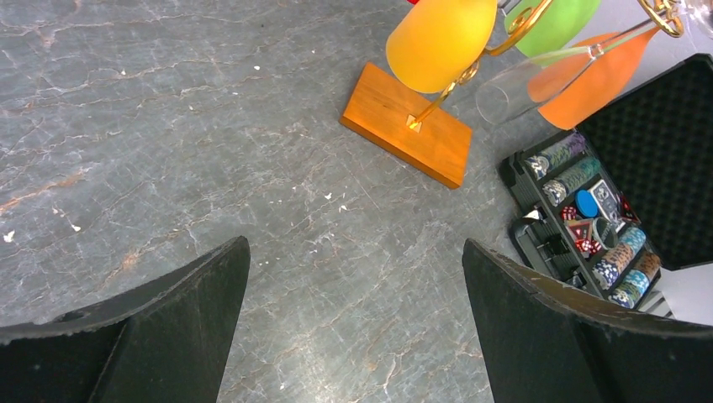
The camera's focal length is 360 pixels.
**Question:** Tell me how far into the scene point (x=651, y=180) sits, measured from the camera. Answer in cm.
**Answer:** ~65.3 cm.

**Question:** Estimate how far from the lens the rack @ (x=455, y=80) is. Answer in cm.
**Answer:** ~36.9 cm.

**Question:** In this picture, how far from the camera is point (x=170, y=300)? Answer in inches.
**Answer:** ~3.4 in.

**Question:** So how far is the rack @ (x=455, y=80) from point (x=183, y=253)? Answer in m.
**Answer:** ~0.334 m.

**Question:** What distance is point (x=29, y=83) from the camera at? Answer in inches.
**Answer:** ~14.5 in.

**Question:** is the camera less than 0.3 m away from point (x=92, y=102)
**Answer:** No.

